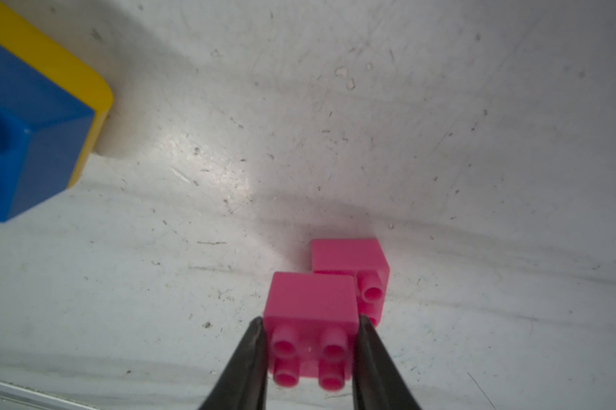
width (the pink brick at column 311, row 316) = 2.8 cm
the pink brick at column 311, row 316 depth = 7.5 cm
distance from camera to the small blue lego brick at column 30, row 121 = 5.6 cm
